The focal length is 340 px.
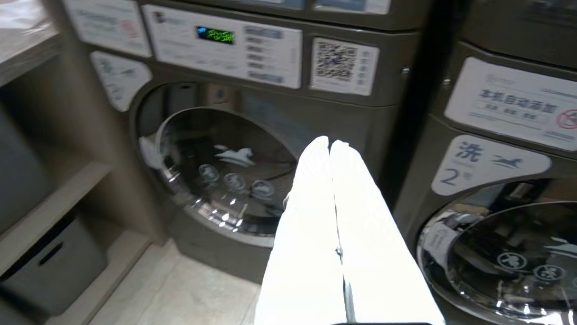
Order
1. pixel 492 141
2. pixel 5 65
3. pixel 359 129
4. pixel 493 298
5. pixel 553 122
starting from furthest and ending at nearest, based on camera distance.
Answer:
pixel 493 298, pixel 5 65, pixel 359 129, pixel 492 141, pixel 553 122

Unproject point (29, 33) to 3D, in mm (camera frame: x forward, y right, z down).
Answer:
(769, -561, -280)

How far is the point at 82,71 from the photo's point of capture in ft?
2.55

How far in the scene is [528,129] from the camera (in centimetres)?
50.0

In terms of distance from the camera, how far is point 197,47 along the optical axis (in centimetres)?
60.8

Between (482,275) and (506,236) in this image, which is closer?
(506,236)

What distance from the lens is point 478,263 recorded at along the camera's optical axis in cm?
75.6

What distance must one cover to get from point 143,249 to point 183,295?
0.26m

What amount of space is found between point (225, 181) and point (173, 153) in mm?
149

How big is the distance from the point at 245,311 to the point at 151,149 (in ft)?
2.15

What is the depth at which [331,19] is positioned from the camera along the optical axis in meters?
0.50

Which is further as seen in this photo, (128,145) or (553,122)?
(128,145)

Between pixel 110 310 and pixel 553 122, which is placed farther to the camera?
pixel 110 310

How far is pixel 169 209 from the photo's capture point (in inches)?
42.94

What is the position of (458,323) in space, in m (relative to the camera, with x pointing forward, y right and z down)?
(0.940, 0.481, 0.455)

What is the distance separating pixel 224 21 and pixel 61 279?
3.171ft

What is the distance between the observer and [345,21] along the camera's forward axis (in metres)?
0.50

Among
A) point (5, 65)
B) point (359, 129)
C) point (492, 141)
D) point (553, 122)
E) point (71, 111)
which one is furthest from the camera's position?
point (71, 111)

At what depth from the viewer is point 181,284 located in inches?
49.29

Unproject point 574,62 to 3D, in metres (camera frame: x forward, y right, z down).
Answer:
(0.422, 0.356, -0.124)

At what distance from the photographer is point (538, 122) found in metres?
0.49

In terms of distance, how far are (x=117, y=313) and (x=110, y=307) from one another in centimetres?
3.4

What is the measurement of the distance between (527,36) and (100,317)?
1384 millimetres
